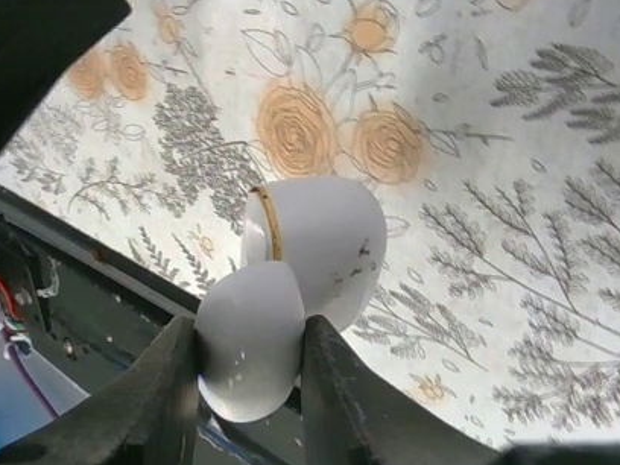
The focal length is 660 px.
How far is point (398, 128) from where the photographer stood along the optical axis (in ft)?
0.728

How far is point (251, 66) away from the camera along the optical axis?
25.5 cm

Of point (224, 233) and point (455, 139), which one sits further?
point (224, 233)

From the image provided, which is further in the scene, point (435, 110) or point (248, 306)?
point (435, 110)

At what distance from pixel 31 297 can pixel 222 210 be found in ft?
0.871

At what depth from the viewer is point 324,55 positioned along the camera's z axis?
230mm

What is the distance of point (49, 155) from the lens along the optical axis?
40.0 centimetres

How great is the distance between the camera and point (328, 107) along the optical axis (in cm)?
23.8

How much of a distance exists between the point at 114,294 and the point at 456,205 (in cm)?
26.6

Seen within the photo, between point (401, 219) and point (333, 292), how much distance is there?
94 millimetres

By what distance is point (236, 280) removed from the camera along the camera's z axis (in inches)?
5.04

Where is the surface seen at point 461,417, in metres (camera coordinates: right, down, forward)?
(0.057, 0.070, 0.254)

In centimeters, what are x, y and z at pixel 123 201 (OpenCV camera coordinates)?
(-10.4, -1.7, 35.9)

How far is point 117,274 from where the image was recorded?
0.404m

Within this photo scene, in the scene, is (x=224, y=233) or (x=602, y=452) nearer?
(x=602, y=452)

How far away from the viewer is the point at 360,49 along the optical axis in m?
0.220

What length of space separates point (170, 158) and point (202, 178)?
2.3 centimetres
